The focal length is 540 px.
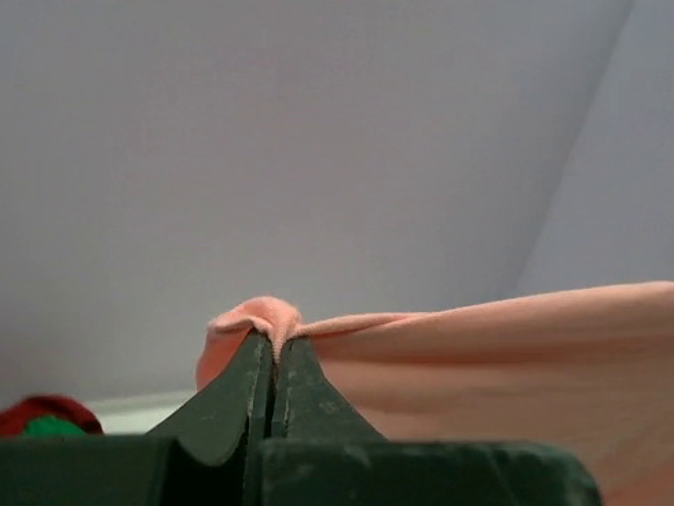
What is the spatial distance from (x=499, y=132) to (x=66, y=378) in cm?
88.6

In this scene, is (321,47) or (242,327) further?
(321,47)

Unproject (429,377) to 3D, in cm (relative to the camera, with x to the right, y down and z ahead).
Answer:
(2.7, 3.7, 15.9)

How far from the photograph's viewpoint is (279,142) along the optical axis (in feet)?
2.735

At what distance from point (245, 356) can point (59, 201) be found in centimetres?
72.2

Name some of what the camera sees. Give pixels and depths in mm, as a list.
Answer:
- pink cloth (520,366): 163 mm

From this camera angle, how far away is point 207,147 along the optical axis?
0.785 metres

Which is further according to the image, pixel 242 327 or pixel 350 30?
pixel 350 30

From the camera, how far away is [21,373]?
833 mm

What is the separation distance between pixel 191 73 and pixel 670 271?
2.655 ft

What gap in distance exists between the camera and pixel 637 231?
951 mm

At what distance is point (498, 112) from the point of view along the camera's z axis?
0.995m

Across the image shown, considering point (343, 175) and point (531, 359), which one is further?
point (343, 175)

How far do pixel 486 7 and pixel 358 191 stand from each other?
0.350 meters

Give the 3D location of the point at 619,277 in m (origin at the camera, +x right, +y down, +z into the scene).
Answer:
(0.503, 0.044, 0.986)

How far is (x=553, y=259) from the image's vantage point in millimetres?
1109

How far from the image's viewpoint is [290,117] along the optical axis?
819mm

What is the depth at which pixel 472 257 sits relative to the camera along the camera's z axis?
3.848 feet
